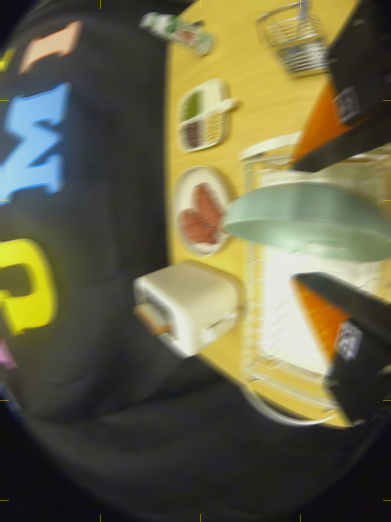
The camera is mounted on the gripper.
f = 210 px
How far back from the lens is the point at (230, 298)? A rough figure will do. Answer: 410 mm, roughly.
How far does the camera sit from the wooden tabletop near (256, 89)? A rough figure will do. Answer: Looks like 261 mm.
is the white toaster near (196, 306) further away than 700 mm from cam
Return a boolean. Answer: false
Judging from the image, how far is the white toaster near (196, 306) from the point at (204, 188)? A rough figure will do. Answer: I get 247 mm.
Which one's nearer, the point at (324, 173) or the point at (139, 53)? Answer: The point at (324, 173), by the look of it.
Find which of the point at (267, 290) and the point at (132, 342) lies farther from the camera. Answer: My answer is the point at (132, 342).
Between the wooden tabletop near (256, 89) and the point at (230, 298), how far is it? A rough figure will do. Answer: Around 399 mm.
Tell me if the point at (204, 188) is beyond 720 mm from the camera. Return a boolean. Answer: false
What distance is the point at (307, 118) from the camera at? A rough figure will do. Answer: Close to 213 mm.
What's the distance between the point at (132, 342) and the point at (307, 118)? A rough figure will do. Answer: roughly 815 mm
